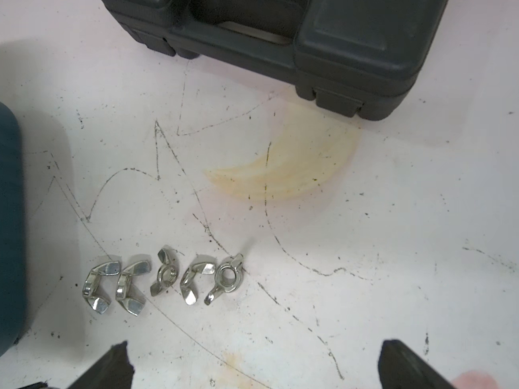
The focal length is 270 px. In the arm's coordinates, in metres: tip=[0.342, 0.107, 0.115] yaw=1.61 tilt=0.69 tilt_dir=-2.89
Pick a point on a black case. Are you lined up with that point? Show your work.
Black case: pixel (341, 28)
Spot straight below the gripper: (278, 310)
Error right in the image ≈ 0.042 m
Error up in the image ≈ 0.148 m
Image right, in the arm's axes = (cos(yaw), sin(yaw)) = (cos(1.61), sin(1.61)) = (-0.039, 0.999)
Image up, in the arm's axes = (-sin(yaw), cos(yaw)) = (-0.999, -0.039)
Move = error right × image right + error up × image up = 0.042 × (-0.039, 0.999) + 0.148 × (-0.999, -0.039) = (-0.149, 0.036) m
Goal = tip + move = (0.342, 0.107) + (-0.149, 0.036) = (0.193, 0.143) m
Length of the move = √((-0.149)² + 0.036²) = 0.153 m
Lined up (within 0.02 m)? 0.153 ≥ 0.02, so no
